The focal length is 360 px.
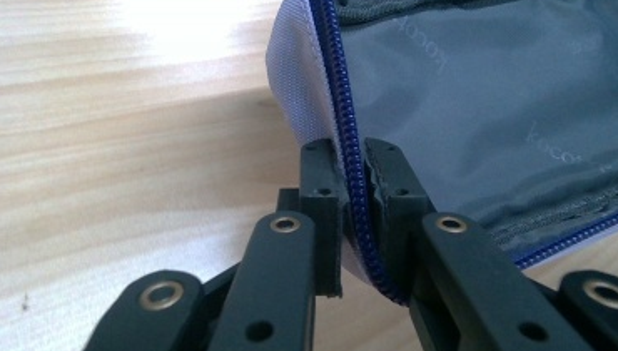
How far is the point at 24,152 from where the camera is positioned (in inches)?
7.63

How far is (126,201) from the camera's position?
0.19 m

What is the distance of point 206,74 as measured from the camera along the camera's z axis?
0.816ft

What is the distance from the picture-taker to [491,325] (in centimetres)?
5.1

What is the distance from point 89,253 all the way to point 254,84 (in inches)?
5.65

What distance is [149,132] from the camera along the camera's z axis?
0.708 ft

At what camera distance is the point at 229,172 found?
0.703 feet

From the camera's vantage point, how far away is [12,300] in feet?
0.53

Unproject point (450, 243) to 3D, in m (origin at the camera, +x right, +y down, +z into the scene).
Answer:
(0.026, 0.013, 0.066)

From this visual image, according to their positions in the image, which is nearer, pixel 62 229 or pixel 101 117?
pixel 62 229

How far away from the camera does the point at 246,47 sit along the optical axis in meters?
0.27

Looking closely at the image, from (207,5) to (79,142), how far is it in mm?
148

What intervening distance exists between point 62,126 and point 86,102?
0.064ft

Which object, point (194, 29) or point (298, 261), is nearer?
point (298, 261)

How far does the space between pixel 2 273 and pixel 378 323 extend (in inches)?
6.93

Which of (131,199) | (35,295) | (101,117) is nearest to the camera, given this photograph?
(35,295)

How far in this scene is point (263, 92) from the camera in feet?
0.83

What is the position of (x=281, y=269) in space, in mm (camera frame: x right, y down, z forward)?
(-5, 16, 61)

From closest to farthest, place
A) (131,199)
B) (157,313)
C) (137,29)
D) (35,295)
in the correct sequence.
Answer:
(157,313)
(35,295)
(131,199)
(137,29)

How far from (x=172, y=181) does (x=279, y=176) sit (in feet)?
0.20

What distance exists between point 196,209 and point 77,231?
2.18 inches

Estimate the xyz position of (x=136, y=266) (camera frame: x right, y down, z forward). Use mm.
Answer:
(-83, 44, 177)

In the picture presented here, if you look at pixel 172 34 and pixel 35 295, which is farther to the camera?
pixel 172 34
